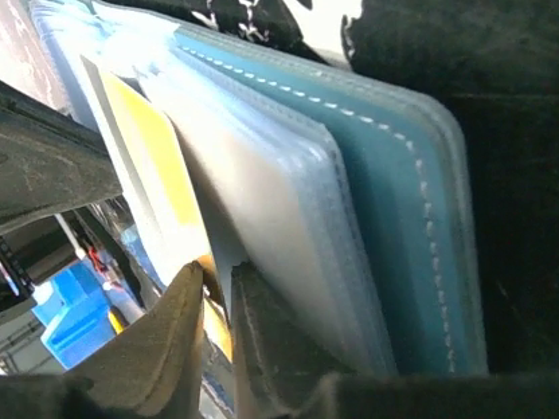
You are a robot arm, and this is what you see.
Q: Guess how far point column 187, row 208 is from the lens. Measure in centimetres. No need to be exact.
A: approx. 13 centimeters
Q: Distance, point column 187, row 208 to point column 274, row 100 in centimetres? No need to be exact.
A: approx. 6 centimeters
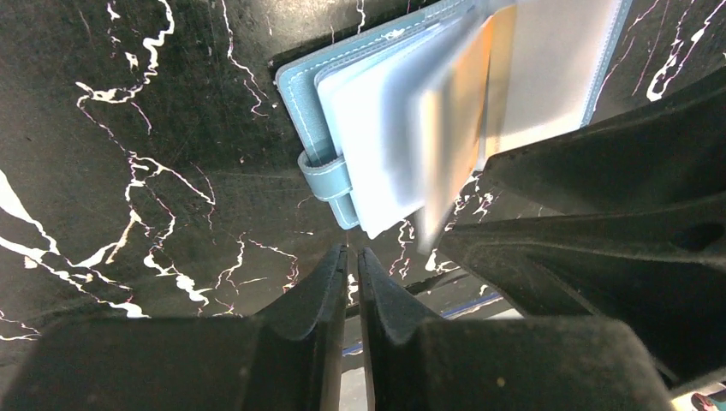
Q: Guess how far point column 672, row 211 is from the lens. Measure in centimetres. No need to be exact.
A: approx. 9 centimeters
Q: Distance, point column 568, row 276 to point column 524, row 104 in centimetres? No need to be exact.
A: approx. 10 centimeters
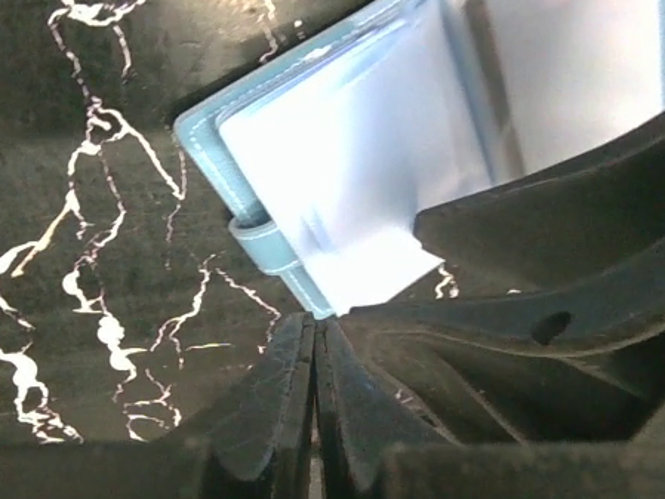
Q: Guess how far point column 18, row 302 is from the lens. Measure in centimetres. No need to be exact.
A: approx. 21 centimeters
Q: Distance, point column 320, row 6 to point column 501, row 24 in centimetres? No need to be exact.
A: approx. 6 centimeters
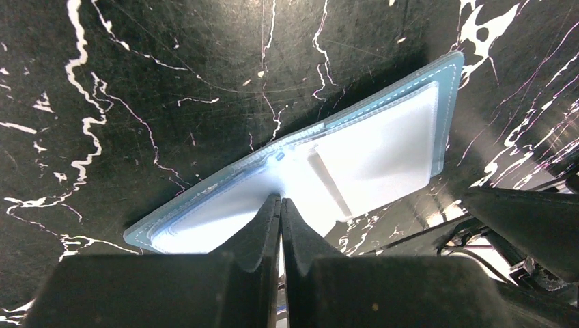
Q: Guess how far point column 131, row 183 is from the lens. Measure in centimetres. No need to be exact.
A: approx. 11 centimeters
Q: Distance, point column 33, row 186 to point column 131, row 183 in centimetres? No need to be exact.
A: approx. 3 centimeters
